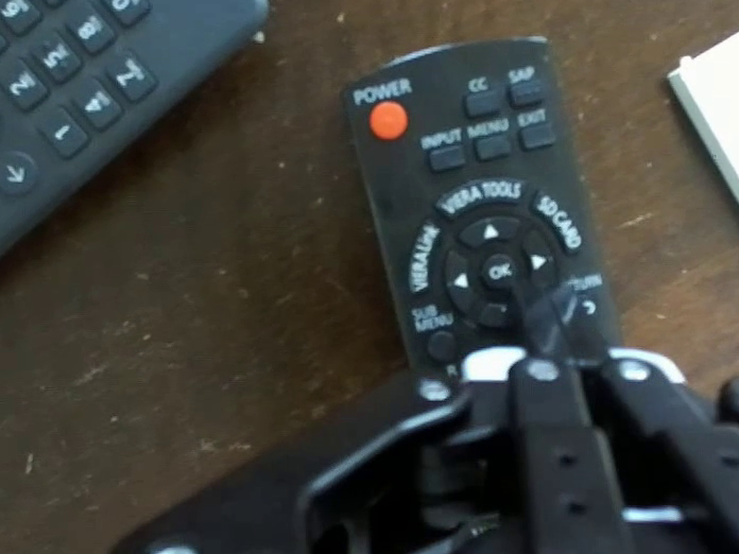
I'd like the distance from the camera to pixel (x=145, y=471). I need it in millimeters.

193 millimeters

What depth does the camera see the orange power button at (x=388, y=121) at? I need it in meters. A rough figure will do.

0.17 meters

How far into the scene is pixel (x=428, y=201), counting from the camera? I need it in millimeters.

171 millimeters

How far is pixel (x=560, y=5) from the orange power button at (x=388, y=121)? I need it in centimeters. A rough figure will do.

6 centimeters

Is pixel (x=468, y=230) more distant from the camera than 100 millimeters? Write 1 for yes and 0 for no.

1

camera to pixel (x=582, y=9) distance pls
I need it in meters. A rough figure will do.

0.20 meters

